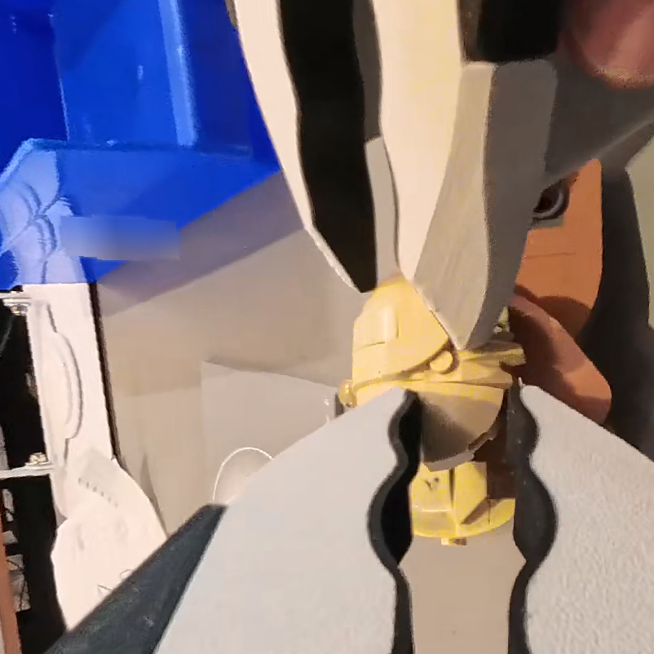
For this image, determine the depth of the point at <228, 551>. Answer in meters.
0.086 m.
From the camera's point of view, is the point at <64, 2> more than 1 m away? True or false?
False.
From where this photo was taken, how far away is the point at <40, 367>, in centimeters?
65.6 cm.
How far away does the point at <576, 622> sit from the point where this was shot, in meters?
0.066 m.
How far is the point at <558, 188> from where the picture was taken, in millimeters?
174 mm.
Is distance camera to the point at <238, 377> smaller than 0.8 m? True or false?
True.
